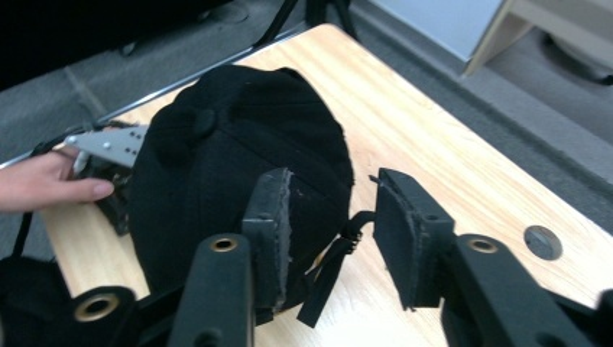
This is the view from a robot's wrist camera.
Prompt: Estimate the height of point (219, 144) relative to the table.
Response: Its height is 26.3 cm.

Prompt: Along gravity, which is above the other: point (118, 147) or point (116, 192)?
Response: Point (118, 147) is higher.

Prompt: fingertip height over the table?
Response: I'd estimate 29.8 cm.

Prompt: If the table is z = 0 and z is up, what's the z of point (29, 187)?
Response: Its height is 10.0 cm.

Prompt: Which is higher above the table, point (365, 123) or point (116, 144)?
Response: Point (116, 144) is higher.

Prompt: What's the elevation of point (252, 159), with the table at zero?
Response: Its height is 25.3 cm.

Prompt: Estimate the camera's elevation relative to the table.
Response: It's 39.6 cm up.

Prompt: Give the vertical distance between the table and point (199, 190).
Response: It's 25.3 cm up.

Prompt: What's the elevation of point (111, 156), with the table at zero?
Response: Its height is 13.1 cm.

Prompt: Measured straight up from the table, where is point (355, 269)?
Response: Its height is 0.0 cm.

